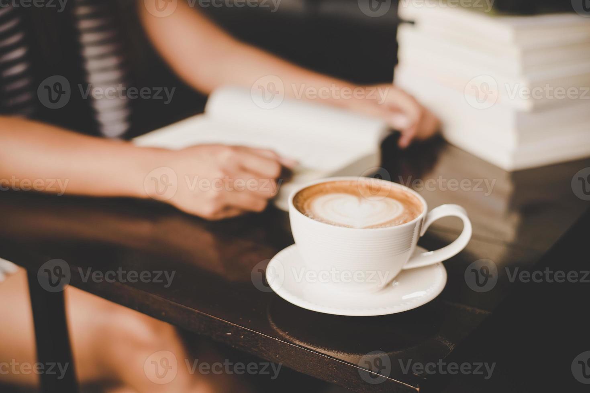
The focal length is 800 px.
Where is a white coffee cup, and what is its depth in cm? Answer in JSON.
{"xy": [370, 244], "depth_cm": 54.4}
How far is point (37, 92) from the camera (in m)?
1.027
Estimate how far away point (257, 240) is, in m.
0.661
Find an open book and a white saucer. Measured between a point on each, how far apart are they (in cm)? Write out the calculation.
Open book: pixel (282, 134), depth ≈ 85.7 cm
White saucer: pixel (353, 302), depth ≈ 55.7 cm
Gap in the image plane ≈ 15.1 cm
Depth gap = 85.7 - 55.7 = 30.0 cm
Straight-line distance = √(gap in the image plane² + depth gap²) = √(15.1² + 30.0²) = 33.6 cm
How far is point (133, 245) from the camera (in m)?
0.647
